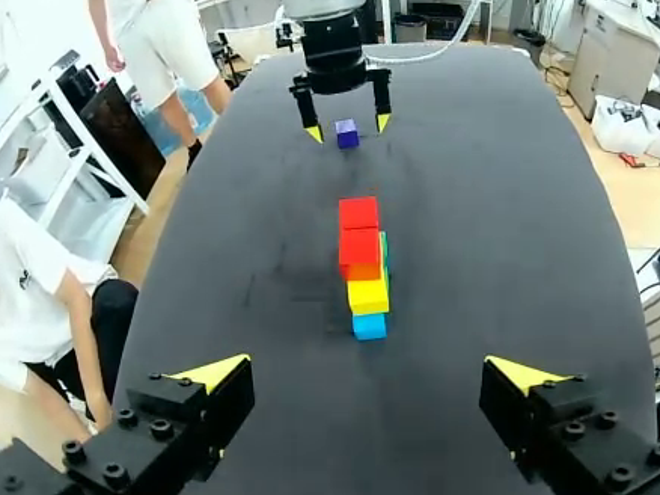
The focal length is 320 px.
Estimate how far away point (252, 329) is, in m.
0.331
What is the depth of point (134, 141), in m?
1.460
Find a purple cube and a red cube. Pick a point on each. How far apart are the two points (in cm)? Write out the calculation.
Purple cube: at (345, 129), depth ≈ 44.9 cm
Red cube: at (359, 245), depth ≈ 23.9 cm
Gap in the image plane ≈ 17.4 cm
Depth gap = 44.9 − 23.9 = 21.0 cm
Total distance = √(gap in the image plane² + depth gap²) = √(17.4² + 21.0²) = 27.3 cm
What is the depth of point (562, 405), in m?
0.061
